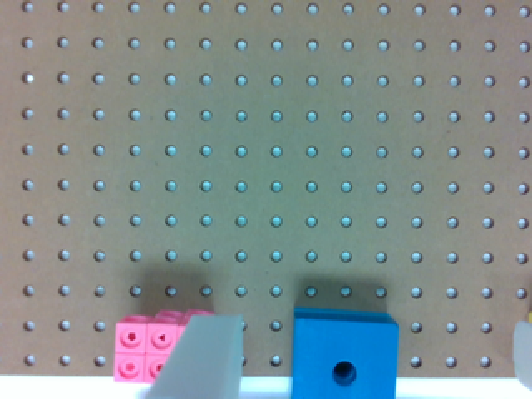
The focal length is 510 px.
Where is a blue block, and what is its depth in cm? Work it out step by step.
Pixel: (344, 356)
Edge pixels: (292, 352), (397, 356)
Size in pixels = √((397 − 292)² + (356 − 352)²) = 105 px
Actual size ≈ 6.7 cm
Depth = focal length × actual size ÷ size in pixels = 510 × 6.7 ÷ 105 = 32.5 cm
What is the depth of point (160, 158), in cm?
35.9
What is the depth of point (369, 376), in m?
0.33
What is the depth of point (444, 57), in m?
0.36
